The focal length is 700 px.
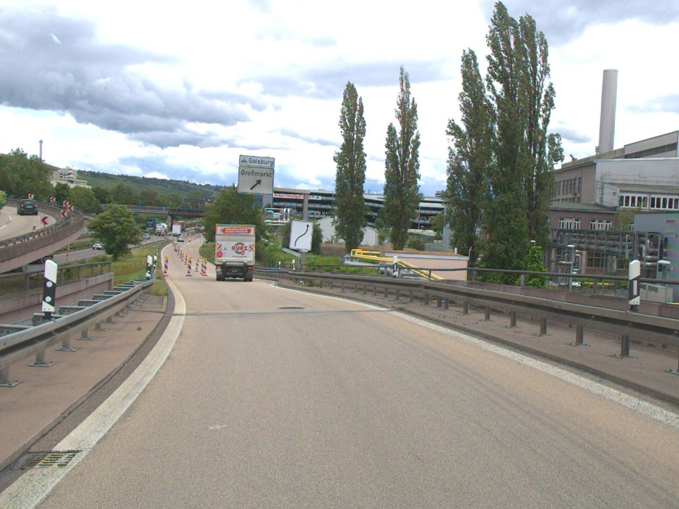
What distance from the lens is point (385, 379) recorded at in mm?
8483

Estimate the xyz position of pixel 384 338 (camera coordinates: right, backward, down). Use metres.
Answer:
(0.80, -12.47, 1.42)

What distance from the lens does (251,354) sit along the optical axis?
10648 millimetres

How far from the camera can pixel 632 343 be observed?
11015 millimetres

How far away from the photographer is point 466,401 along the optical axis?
7233mm

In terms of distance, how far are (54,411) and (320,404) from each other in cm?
249

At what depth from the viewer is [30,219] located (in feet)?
228

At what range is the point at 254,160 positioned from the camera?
179ft

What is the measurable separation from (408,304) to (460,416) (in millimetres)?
12693

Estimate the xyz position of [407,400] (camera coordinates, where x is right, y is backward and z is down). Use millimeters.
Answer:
(708, -7332, 1450)

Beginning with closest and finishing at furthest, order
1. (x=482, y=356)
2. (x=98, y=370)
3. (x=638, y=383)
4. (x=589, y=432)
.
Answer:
(x=589, y=432)
(x=638, y=383)
(x=98, y=370)
(x=482, y=356)

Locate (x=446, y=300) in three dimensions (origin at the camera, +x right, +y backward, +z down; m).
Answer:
(3.07, -20.18, 1.26)

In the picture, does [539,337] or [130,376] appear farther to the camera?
[539,337]

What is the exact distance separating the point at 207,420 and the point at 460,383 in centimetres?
313

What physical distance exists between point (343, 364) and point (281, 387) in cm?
180

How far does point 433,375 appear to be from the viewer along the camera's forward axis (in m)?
8.66

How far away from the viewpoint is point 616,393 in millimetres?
7477

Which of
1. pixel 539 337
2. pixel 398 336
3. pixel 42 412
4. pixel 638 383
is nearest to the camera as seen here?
pixel 42 412

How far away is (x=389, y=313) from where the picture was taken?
17.4 metres

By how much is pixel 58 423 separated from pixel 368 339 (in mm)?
6777

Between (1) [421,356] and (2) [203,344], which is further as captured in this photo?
(2) [203,344]

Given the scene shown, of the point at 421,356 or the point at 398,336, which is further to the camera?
the point at 398,336

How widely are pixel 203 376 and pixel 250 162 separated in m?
46.9
